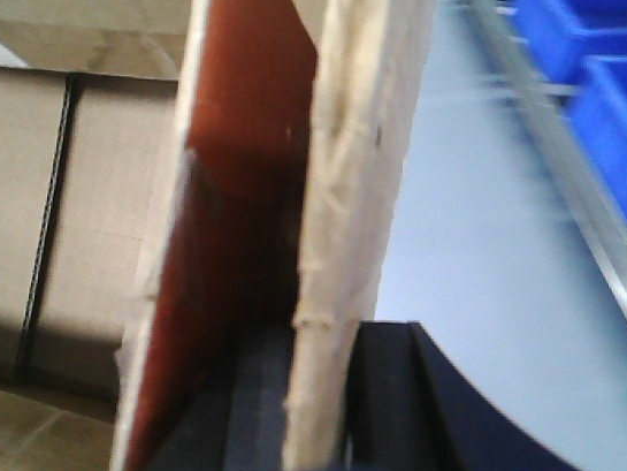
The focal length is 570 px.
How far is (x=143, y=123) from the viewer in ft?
0.97

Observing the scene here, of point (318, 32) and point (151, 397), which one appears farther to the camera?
point (318, 32)

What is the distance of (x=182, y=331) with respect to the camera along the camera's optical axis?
0.290 ft

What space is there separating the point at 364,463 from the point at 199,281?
0.131 feet

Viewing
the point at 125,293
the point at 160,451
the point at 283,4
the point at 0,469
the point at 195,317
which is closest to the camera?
the point at 160,451

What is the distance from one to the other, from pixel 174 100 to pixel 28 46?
0.07m

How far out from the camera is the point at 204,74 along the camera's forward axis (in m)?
0.09

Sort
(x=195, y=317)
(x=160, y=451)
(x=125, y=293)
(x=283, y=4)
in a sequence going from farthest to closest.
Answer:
(x=125, y=293) > (x=283, y=4) > (x=195, y=317) > (x=160, y=451)

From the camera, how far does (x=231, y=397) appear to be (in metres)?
0.08

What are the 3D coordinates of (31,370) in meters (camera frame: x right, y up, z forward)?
(-0.141, -0.067, 0.291)

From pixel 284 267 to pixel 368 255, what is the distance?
0.04 metres

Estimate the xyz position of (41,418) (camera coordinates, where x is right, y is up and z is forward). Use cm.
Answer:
(-11.5, -7.7, 24.8)

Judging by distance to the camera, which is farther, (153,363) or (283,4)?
(283,4)

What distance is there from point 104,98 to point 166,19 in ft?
0.26

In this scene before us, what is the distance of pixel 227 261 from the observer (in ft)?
0.35

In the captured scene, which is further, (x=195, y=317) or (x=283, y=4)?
(x=283, y=4)

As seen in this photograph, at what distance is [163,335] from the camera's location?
0.08m

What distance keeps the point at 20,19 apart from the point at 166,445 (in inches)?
10.18

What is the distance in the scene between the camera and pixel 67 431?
0.24 m

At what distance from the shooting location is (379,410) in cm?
7.9

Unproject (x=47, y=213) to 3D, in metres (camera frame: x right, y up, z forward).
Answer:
(-0.136, 0.011, 0.294)

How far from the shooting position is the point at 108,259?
287mm

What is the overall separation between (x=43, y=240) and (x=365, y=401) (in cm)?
25.7
